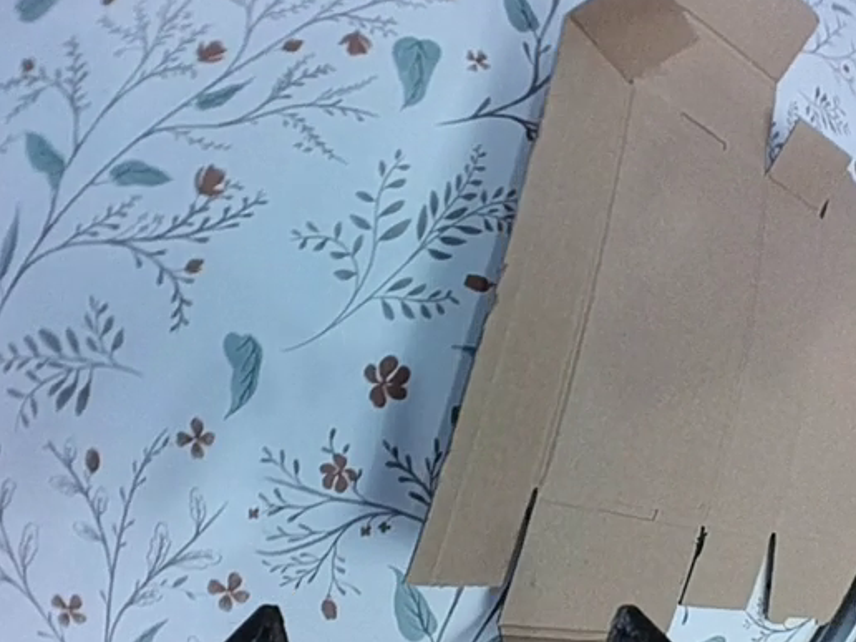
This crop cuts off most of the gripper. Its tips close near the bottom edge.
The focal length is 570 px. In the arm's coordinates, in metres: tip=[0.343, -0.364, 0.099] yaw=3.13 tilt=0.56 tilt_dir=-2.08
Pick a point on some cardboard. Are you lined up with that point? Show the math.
Cardboard: pixel (707, 372)
Spot straight below the gripper: (365, 514)
Gap right in the image ≈ 0.145 m
Gap up in the image ≈ 0.050 m
Image right, in the arm's axes = (cos(yaw), sin(yaw)) = (cos(3.13), sin(3.13)) = (-1.000, 0.012)
Image up, in the arm's axes = (-sin(yaw), cos(yaw)) = (-0.012, -1.000)
Move = gap right × image right + gap up × image up = 0.145 × (-1.000, 0.012) + 0.050 × (-0.012, -1.000) = (-0.146, -0.048) m
Goal = tip + move = (0.343, -0.364) + (-0.146, -0.048) = (0.197, -0.412) m
Distance to move = √((-0.146)² + (-0.048)²) = 0.154 m
Lined up (within 0.02 m)? 0.154 ≥ 0.02, so no
